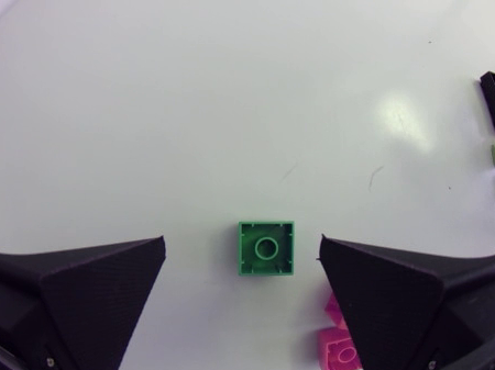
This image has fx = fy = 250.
Input: What's the distance from my viewpoint to the green brick seen at 265,246, in cm? Roughly is fine. Say it as you would aloud.
Output: fourteen centimetres
Input: Looking at the green brick seen at 265,246, how wide is it, in cm? Roughly is fine. Say it as you would aloud.
Output: three centimetres
